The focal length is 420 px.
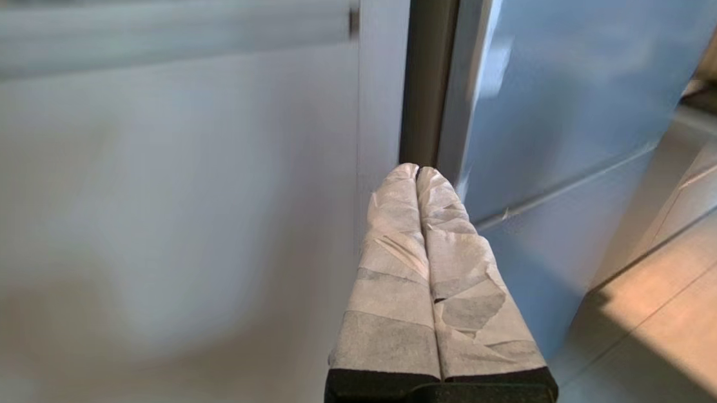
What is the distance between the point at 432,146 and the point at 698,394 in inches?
53.23

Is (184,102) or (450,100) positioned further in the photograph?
(450,100)

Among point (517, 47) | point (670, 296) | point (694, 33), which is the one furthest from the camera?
point (670, 296)

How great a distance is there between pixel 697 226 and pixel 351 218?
2.010 meters

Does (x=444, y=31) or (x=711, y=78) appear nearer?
(x=444, y=31)

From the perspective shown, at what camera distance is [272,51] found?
413 mm

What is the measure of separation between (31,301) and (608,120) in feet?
2.661

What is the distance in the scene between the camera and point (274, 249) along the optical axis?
1.808ft

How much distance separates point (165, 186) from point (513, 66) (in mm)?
401

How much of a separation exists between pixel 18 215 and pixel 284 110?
251 millimetres

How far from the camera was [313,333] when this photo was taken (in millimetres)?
695

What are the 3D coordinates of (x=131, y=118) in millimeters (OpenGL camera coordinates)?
(-199, 73, -379)

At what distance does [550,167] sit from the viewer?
0.658m

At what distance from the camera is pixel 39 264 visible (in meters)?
0.402

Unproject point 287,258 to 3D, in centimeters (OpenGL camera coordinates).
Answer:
(-9.6, -7.5, -57.3)

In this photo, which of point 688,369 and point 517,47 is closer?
point 517,47

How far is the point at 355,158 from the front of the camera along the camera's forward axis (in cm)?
54.5

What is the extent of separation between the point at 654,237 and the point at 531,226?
1.152 metres

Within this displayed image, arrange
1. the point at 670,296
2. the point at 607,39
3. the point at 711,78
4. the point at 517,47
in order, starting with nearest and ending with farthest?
the point at 517,47 < the point at 607,39 < the point at 711,78 < the point at 670,296

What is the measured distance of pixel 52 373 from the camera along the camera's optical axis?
1.542ft

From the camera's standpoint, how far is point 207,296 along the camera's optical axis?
53.1cm

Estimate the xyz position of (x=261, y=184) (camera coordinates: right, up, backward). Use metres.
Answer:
(-0.112, 0.020, -0.489)

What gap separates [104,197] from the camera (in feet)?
1.319
